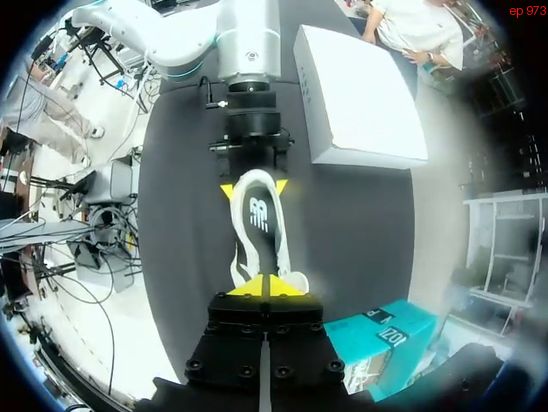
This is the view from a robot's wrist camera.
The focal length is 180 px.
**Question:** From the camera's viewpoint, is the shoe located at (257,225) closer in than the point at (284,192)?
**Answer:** yes

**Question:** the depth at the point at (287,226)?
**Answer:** about 14.4 in

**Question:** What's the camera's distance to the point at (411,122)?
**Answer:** about 12.4 in

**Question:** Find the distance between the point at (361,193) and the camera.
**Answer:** about 15.3 in

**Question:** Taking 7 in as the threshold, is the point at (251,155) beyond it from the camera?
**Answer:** yes

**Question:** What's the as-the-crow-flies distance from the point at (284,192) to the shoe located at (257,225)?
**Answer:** about 3.6 in

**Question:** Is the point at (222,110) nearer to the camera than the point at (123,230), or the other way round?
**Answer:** the point at (222,110)

